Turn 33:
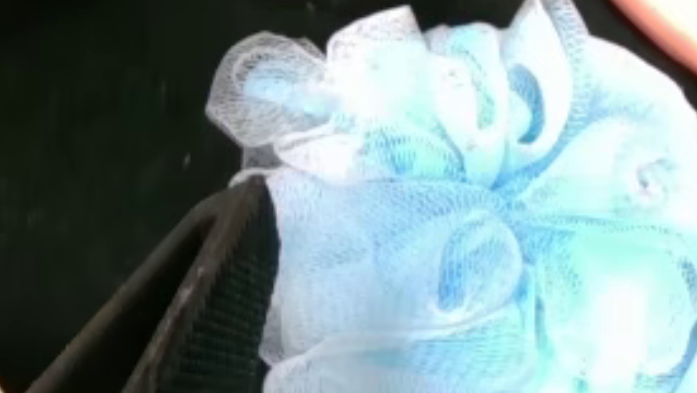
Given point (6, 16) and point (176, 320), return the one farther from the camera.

Point (6, 16).

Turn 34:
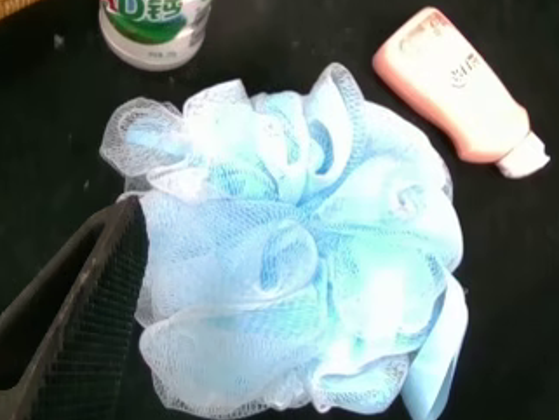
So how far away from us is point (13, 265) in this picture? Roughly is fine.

About 243 mm.

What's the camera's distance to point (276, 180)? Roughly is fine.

About 188 mm.

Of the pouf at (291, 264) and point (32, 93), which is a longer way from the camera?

Point (32, 93).

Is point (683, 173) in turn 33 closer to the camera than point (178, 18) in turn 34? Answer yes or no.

Yes.

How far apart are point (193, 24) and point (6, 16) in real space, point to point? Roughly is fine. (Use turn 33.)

About 55 mm.

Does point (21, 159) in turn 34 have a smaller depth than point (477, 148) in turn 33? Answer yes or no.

No.

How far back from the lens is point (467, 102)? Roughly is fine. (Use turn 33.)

About 186 mm.

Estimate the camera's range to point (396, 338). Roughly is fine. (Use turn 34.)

About 197 mm.

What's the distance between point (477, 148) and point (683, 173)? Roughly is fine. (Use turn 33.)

About 52 mm.

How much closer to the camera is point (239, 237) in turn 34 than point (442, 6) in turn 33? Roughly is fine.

120 mm.

